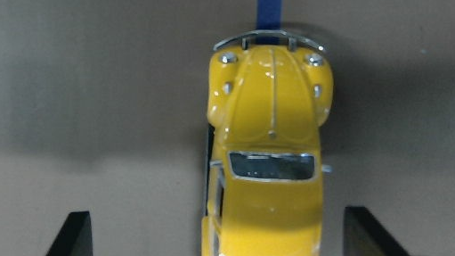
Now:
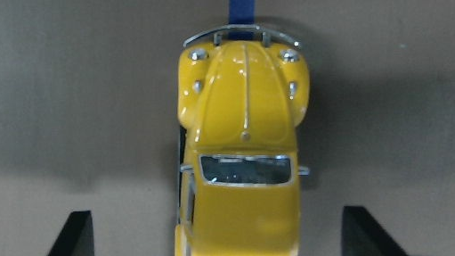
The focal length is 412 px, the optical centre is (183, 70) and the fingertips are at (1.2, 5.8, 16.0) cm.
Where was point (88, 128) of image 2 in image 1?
[121, 122]
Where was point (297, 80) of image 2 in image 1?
[322, 83]
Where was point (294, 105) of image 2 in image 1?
[318, 107]
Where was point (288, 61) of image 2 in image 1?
[312, 65]
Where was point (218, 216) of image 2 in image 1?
[246, 208]
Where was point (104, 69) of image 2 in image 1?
[137, 68]
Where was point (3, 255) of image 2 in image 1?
[39, 239]
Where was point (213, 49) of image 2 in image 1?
[242, 53]
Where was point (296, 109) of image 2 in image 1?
[320, 110]
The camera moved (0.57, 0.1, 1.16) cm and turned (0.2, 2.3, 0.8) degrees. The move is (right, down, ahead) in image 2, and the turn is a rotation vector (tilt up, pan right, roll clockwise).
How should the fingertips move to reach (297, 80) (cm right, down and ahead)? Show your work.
In image 1: (322, 83)
Lens distortion: small
Corrected for the turn = (322, 83) rotated by (-0.2, -2.3, -0.8) degrees = (304, 82)
Disparity in x = 304 - 297 = 7 px, too small to triangulate
Depth by eye ≈ 14.4 cm
Right of the camera = (x - centre x) · depth / focal length = (297 - 183) · 14.4 / 412 = 4.0 cm
Down from the camera = (y - centre y) · depth / focal length = (80 - 70) · 14.4 / 412 = 0.3 cm
Offset = (right, down, depth) - fingertips = (4.0, 0.3, 14.4) - (1.2, 5.8, 16.0) = (2.8, -5.5, -1.6) cm
Between the fingers? no
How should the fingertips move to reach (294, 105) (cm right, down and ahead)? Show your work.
In image 1: (318, 107)
Lens distortion: small
Corrected for the turn = (318, 107) rotated by (-0.2, -2.3, -0.8) degrees = (300, 106)
Disparity in x = 300 - 294 = 6 px, too small to triangulate
Depth by eye ≈ 14.3 cm
Right of the camera = (x - centre x) · depth / focal length = (294 - 183) · 14.3 / 412 = 3.9 cm
Down from the camera = (y - centre y) · depth / focal length = (105 - 70) · 14.3 / 412 = 1.2 cm
Offset = (right, down, depth) - fingertips = (3.9, 1.2, 14.3) - (1.2, 5.8, 16.0) = (2.7, -4.6, -1.7) cm
Between the fingers? no
